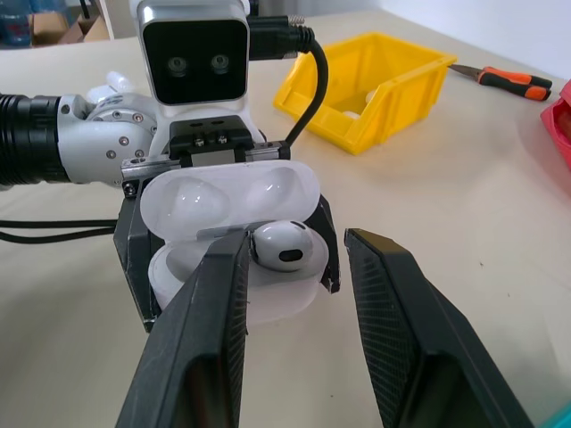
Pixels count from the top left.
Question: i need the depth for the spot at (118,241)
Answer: 131 mm.

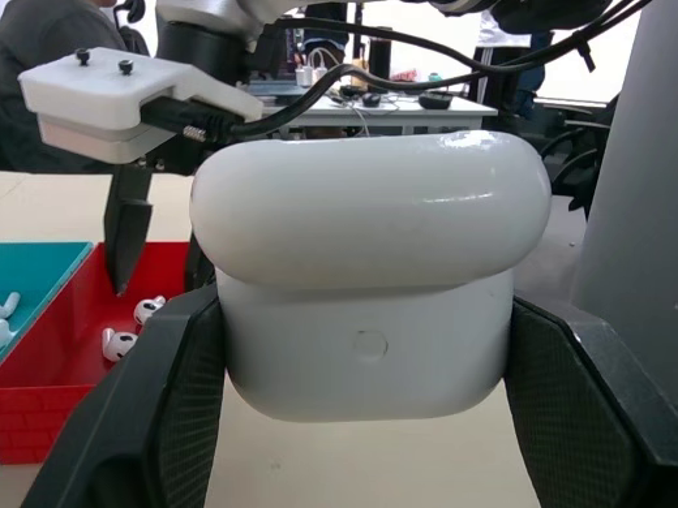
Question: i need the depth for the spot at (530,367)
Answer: 85 mm.

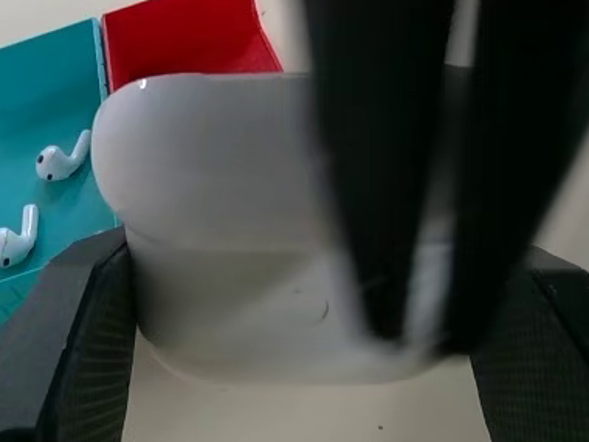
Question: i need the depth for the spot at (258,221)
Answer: 78 mm.

